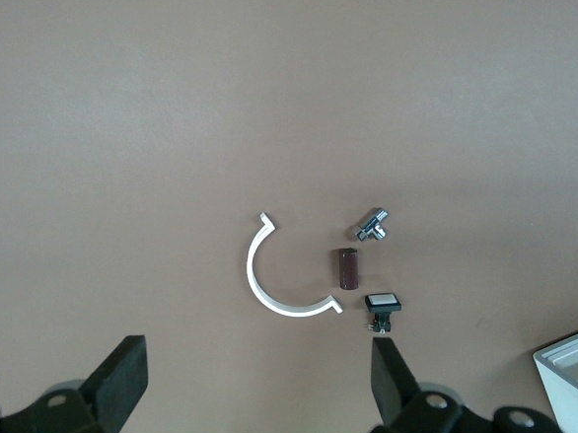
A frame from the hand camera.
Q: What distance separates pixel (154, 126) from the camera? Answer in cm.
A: 56.2 centimeters.
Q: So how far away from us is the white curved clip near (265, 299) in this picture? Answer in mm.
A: 602 millimeters.
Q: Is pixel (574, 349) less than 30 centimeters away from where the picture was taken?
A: No.
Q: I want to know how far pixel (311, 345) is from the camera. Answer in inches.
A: 25.2 inches.
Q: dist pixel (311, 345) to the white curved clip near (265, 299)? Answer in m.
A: 0.119 meters.
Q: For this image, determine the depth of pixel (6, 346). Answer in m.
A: 0.612 meters.
